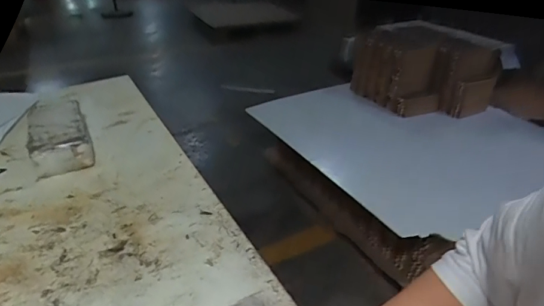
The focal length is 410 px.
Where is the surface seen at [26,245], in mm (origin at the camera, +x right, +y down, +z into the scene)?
(-378, 142, 625)

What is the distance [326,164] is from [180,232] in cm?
108.9

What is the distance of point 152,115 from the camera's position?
103.3 centimetres

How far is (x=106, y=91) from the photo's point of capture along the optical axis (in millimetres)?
1031

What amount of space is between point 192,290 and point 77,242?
0.705 ft

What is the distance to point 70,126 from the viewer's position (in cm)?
82.9

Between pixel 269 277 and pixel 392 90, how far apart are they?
1.15 metres

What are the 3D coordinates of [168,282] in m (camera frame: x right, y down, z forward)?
(-0.142, 0.179, 0.561)

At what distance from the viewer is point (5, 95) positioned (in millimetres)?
1125

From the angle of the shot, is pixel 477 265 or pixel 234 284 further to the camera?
pixel 234 284

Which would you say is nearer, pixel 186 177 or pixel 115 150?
pixel 186 177

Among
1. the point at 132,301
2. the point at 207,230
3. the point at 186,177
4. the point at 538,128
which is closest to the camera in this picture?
the point at 132,301

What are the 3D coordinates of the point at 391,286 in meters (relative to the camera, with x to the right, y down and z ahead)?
(0.474, 0.528, 1.608)

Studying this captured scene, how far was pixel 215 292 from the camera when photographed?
0.54 metres

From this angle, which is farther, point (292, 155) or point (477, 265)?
point (292, 155)

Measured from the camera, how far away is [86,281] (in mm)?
564

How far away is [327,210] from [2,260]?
4.615ft

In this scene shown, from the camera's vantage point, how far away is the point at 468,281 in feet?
1.14

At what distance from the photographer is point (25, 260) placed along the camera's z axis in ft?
1.96

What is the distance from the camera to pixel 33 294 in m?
0.55

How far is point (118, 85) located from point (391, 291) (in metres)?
1.26

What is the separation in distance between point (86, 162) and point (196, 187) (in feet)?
0.78

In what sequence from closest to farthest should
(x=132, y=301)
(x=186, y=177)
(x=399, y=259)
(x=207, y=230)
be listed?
(x=132, y=301)
(x=207, y=230)
(x=186, y=177)
(x=399, y=259)
